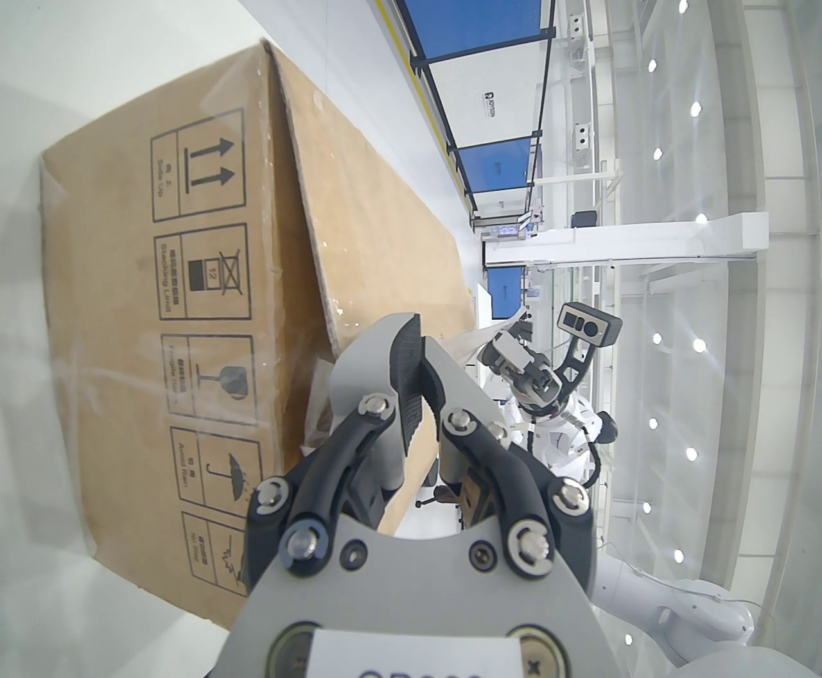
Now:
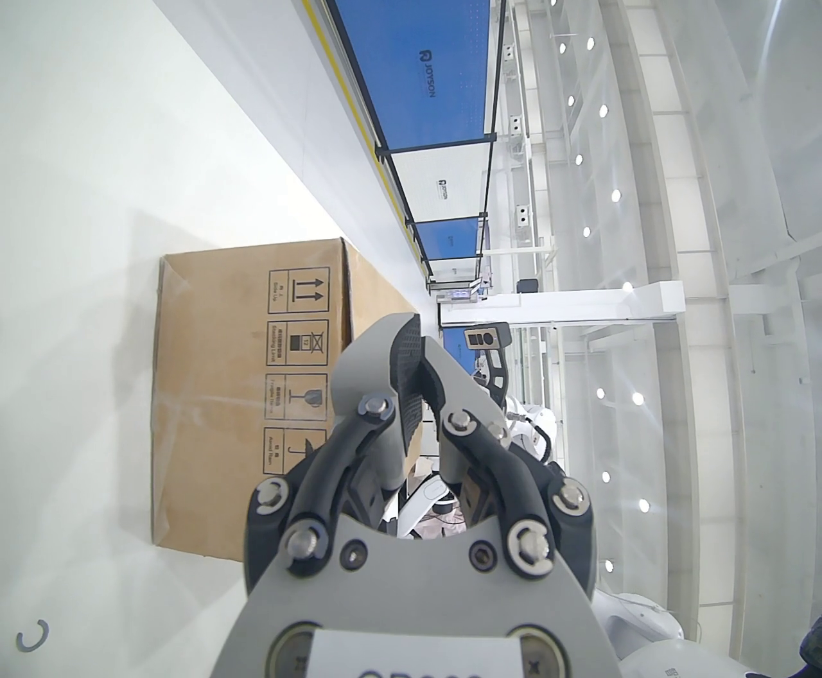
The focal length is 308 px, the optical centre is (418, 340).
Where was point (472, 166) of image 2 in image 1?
[524, 74]
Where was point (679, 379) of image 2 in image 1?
[750, 325]
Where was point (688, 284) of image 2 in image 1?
[774, 216]
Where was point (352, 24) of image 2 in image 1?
out of view
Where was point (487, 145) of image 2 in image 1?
[543, 47]
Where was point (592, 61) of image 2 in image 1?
out of view
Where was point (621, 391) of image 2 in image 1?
[680, 338]
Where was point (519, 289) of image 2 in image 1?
[574, 223]
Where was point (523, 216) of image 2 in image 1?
[582, 136]
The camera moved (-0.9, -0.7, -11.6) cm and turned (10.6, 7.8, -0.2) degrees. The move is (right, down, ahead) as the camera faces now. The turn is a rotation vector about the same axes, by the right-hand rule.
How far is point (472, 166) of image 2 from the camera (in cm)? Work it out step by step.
Same point in image 1: (524, 74)
Lens distortion: too large to triangulate
Estimated depth: about 316.5 cm
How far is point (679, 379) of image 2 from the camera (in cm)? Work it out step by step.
Same point in image 1: (750, 325)
Lens distortion: too large to triangulate
Estimated depth: about 432.5 cm
